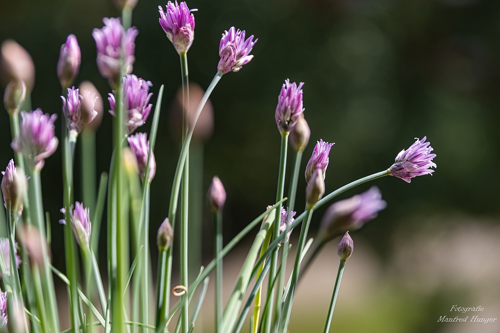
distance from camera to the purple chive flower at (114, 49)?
8.4 in.
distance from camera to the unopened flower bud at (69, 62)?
9.5 in.
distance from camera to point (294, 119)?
10.4 in.
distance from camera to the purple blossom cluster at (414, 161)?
11.1 in.
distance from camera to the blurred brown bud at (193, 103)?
10.3 in.
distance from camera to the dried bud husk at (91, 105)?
9.9 in.
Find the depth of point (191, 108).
10.2 in.
